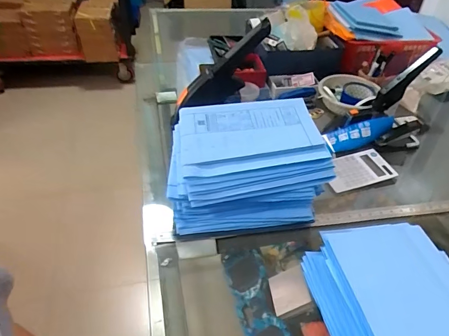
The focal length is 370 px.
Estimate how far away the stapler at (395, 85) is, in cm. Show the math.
Endpoints: (359, 75), (442, 50)
True size ≈ 23.5 cm
Size in the image = √((442 − 359)² + (75 − 50)²) = 87 px
Distance from the camera = focal length × true size ÷ size in the image = 370 × 23.5 ÷ 87 = 99.9 cm
